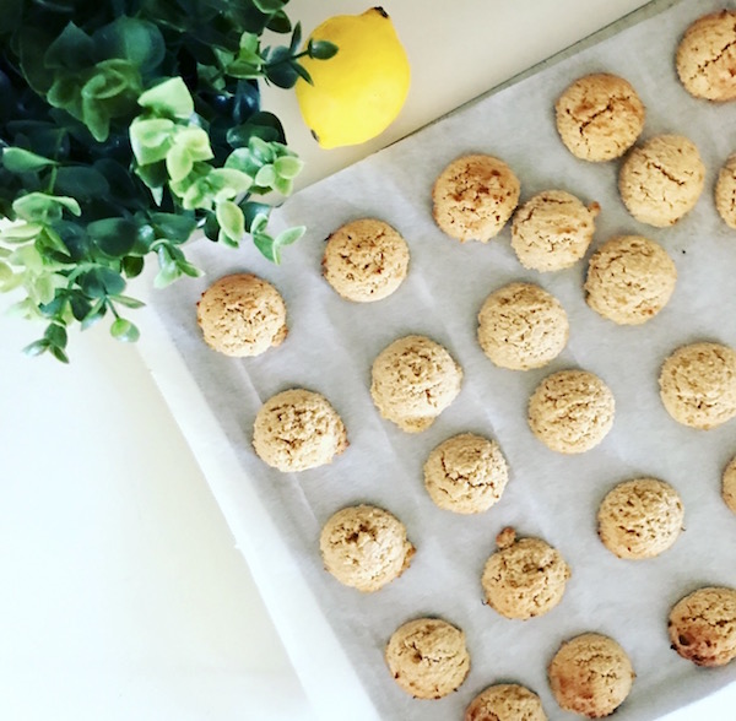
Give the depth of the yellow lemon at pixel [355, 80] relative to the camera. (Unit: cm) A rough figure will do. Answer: Approx. 73 cm
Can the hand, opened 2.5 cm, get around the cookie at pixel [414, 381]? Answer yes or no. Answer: No
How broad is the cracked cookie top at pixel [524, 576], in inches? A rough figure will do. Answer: Approx. 2 in
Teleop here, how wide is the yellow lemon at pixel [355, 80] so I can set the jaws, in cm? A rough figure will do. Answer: Approx. 6 cm
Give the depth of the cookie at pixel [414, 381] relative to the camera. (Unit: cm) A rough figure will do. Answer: Approx. 79 cm
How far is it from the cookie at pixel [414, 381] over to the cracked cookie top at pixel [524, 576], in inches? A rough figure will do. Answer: Approx. 5 in
